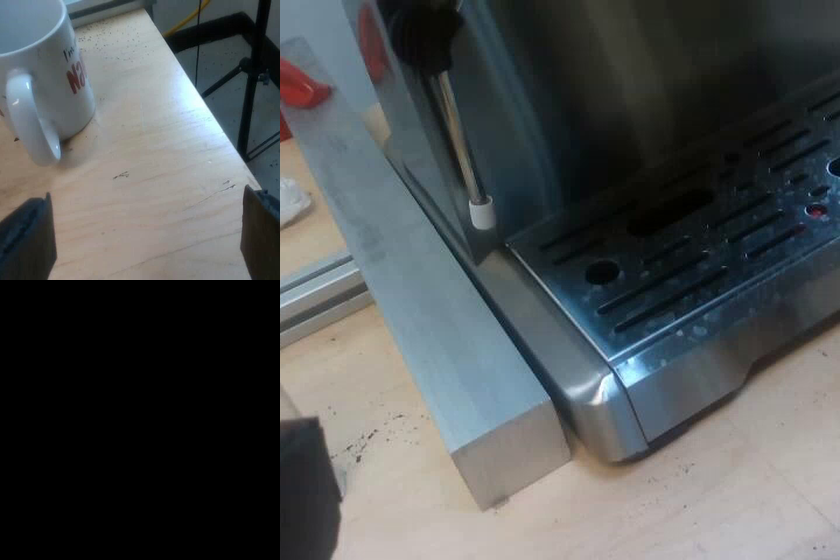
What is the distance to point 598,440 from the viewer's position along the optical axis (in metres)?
0.325

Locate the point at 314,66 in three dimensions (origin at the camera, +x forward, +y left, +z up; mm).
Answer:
(650, 219, 191)

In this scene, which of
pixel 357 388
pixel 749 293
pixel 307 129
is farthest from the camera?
pixel 307 129

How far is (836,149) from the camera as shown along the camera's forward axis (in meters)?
0.398

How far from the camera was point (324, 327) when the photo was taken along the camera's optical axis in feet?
1.526

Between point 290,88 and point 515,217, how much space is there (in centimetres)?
30.3

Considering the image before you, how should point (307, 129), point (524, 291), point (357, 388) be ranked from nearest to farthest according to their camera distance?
point (524, 291) → point (357, 388) → point (307, 129)

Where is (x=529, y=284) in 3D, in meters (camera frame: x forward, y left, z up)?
(0.373, 0.016, -0.003)

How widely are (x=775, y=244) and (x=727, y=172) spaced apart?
0.216 feet

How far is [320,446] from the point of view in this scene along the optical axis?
11.7 cm

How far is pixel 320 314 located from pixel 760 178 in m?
0.285

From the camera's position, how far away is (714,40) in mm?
395

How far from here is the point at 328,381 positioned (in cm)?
42.8

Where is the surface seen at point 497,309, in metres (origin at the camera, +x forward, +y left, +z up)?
(0.372, 0.033, -0.016)

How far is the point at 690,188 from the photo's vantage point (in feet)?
1.314

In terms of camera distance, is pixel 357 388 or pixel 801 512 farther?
pixel 357 388

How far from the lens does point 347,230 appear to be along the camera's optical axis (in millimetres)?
449

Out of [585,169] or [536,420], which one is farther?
[585,169]

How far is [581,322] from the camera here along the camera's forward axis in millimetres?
341

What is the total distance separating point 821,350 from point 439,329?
0.656ft

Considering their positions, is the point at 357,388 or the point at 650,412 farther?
the point at 357,388

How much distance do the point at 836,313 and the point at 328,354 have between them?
0.302m

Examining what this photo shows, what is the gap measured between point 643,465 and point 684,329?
0.231ft
